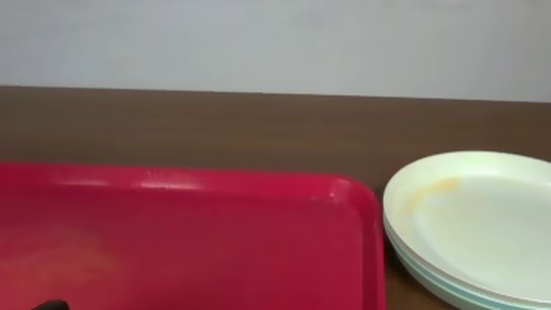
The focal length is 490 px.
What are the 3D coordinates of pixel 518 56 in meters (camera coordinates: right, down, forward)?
(0.284, -0.115, 0.552)

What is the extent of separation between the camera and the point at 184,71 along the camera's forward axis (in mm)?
648

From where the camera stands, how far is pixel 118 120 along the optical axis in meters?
0.589

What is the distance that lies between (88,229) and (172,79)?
29.8 centimetres

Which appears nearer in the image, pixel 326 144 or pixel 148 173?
pixel 148 173

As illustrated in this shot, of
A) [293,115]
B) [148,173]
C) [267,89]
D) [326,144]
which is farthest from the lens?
[267,89]

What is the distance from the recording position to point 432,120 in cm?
54.5

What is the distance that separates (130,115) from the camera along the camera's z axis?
60.0cm

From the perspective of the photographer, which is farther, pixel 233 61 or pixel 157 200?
pixel 233 61

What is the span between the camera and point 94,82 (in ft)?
2.240

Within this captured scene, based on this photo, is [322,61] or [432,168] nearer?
[432,168]

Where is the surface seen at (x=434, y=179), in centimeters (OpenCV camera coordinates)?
(13.6, 2.1, 41.1)

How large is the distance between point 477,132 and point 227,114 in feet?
0.939

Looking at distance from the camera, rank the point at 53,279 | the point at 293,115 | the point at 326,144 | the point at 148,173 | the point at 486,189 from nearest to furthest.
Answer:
the point at 53,279 → the point at 486,189 → the point at 148,173 → the point at 326,144 → the point at 293,115

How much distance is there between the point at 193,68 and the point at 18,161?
0.768ft

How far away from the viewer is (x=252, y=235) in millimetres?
388

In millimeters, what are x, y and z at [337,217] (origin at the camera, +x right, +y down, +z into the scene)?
(51, 51, 401)

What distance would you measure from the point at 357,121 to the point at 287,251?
0.754ft

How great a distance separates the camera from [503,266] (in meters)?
0.331

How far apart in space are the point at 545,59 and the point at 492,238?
0.976 feet

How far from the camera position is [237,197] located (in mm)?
433

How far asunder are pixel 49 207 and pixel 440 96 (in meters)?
0.447

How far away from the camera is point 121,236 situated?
0.396 metres
